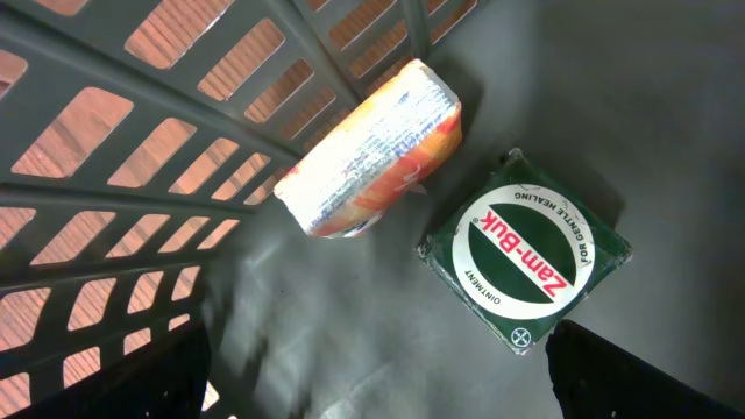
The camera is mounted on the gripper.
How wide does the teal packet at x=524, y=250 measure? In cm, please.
6.2 centimetres
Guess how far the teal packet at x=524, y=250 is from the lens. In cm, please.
15.5 centimetres
